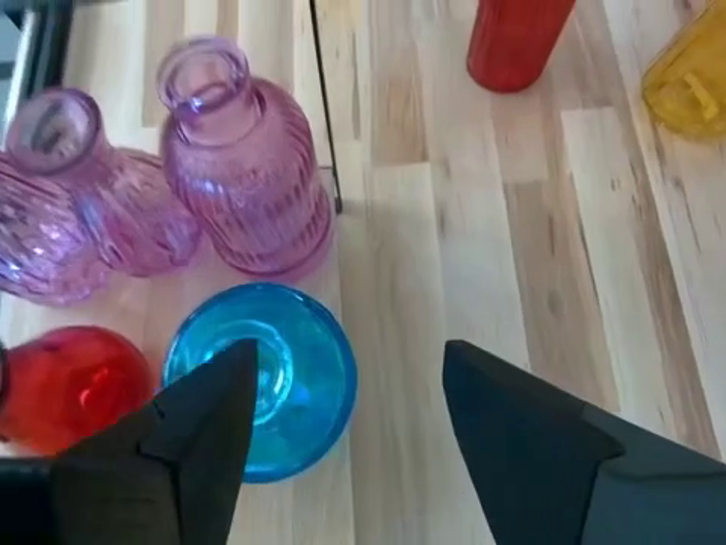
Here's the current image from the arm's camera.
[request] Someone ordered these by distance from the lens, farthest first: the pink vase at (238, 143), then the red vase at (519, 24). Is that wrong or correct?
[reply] wrong
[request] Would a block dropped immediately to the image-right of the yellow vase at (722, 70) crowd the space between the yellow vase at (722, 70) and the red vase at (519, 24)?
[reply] no
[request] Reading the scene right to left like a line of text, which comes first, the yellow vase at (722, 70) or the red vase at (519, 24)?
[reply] the yellow vase
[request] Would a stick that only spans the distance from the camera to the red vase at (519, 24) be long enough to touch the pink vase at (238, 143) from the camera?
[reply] yes
